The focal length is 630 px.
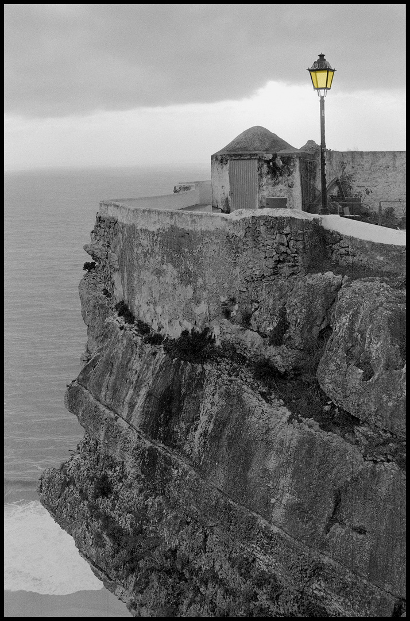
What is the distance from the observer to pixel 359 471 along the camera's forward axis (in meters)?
10.6

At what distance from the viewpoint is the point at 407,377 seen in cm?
1000

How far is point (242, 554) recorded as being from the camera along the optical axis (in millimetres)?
11836

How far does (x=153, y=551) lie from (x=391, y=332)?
6853 mm

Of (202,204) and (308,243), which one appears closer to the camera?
(308,243)

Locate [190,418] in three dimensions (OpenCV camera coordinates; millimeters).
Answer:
(-299, 2285, 13438)

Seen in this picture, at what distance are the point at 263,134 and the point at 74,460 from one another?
10.5 meters

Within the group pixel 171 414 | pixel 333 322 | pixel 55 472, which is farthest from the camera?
pixel 55 472

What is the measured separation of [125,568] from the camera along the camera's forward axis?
13.6 m

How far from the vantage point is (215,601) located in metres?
12.0

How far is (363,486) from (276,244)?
15.9ft

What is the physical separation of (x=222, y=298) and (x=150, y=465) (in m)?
4.07

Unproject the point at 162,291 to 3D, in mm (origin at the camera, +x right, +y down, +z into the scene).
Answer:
(-1008, -459, 15117)

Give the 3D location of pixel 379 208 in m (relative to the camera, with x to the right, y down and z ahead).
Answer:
(4.70, -2.75, 17.06)

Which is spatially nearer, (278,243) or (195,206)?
(278,243)

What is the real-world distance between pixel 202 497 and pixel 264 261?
4.86 m

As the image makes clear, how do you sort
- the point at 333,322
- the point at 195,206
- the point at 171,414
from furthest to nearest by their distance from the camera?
the point at 195,206 > the point at 171,414 > the point at 333,322

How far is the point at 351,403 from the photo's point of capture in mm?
10844

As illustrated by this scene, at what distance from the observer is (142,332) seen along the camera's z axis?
15867 mm

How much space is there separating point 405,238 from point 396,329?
1808mm

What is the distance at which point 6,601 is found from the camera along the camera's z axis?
17.4m

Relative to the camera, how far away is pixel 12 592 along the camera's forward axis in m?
17.6
